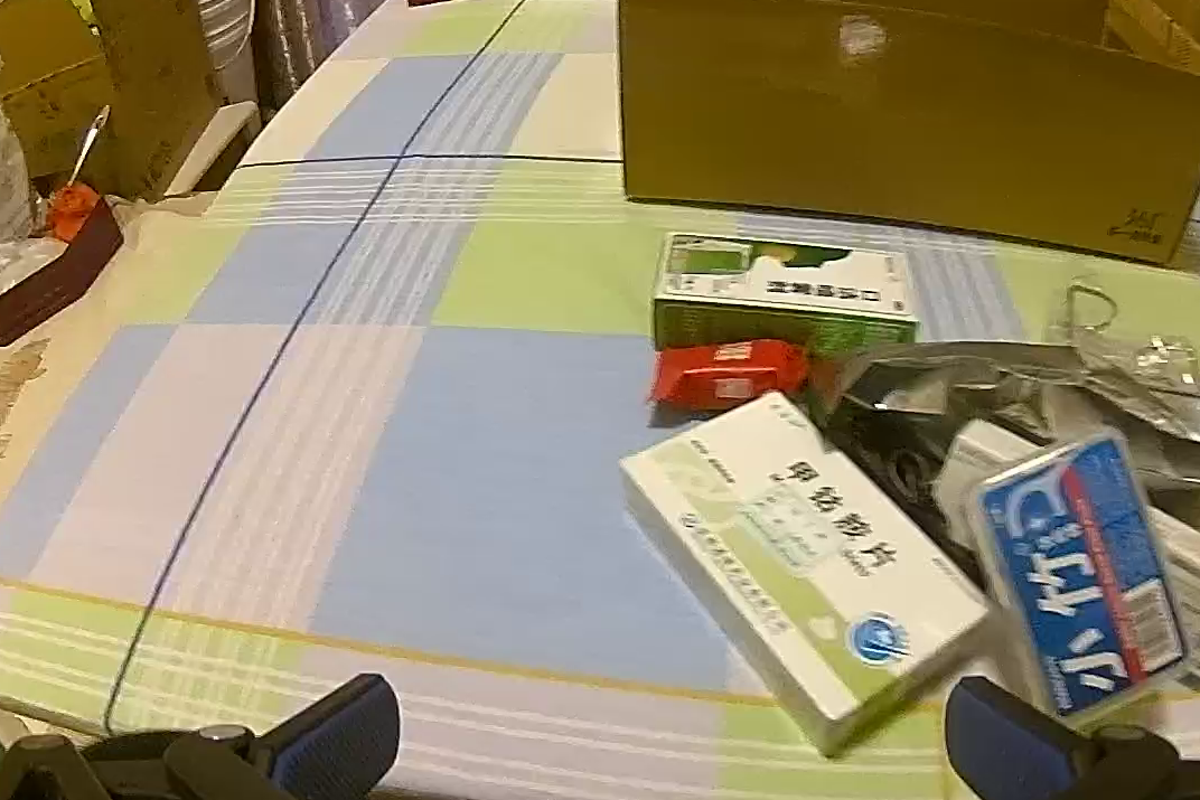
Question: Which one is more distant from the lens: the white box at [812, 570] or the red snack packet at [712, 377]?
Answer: The red snack packet.

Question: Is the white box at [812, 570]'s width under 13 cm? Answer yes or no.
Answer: Yes.

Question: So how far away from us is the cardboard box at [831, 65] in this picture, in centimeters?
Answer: 36.2 cm.

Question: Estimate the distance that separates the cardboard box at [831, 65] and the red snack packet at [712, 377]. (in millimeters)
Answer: 175 mm.

